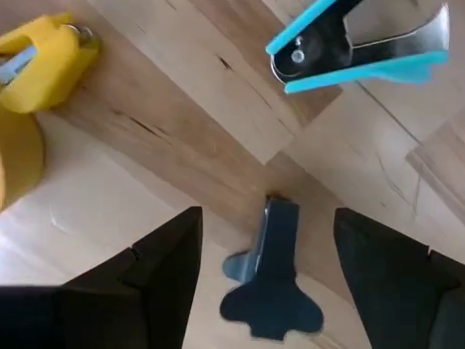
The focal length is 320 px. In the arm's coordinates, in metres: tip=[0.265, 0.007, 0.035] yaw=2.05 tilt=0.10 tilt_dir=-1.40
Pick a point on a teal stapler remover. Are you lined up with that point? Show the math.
Teal stapler remover: pixel (359, 49)
Spot straight below the gripper: (273, 188)
Error right in the picture ≈ 0.029 m
Error up in the picture ≈ 0.058 m
Picture right, in the arm's axes = (cos(yaw), sin(yaw)) = (cos(2.05), sin(2.05)) = (-0.461, 0.887)
Picture up, in the arm's axes = (-sin(yaw), cos(yaw)) = (-0.887, -0.461)
Move = error right × picture right + error up × picture up = 0.029 × (-0.461, 0.887) + 0.058 × (-0.887, -0.461) = (-0.065, -0.001) m
New position = tip + move = (0.265, 0.007) + (-0.065, -0.001) = (0.200, 0.006) m
Distance to move = √((-0.065)² + (-0.001)²) = 0.065 m
Lined up (within 0.02 m)? 0.065 ≥ 0.02, so no
